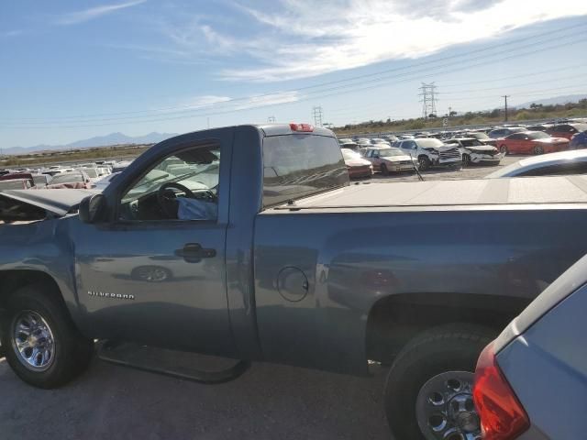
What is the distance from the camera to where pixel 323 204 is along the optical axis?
3.01m

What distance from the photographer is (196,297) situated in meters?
3.02

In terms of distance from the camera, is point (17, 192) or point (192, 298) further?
point (17, 192)

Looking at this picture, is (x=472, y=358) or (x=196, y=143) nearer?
(x=472, y=358)

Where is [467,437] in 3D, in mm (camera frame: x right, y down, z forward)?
(875, 1096, 2426)

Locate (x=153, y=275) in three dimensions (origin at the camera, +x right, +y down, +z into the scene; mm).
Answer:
(-911, 361, 3141)

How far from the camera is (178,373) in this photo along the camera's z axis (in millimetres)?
3191

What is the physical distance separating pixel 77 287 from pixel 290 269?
5.80 feet

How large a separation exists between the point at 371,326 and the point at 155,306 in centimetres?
144

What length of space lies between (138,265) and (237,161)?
3.18ft

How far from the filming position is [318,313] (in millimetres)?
2650

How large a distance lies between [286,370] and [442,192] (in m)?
1.94

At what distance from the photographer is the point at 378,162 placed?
81.6ft

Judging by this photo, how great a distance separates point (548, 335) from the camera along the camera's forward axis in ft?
4.28

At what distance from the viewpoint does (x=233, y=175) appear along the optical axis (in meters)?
2.94

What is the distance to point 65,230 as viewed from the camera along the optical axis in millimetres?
3533

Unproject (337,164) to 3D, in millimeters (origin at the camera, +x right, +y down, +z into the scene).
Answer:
(389, -486, 4219)

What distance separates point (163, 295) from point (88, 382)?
1450 millimetres

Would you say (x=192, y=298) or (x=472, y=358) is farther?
(x=192, y=298)

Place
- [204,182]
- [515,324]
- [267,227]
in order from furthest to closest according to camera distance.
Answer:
[204,182] > [267,227] > [515,324]

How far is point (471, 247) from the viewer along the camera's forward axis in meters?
2.26

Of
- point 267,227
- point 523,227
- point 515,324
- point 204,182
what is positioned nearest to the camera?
point 515,324

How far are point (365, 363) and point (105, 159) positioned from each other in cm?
7494
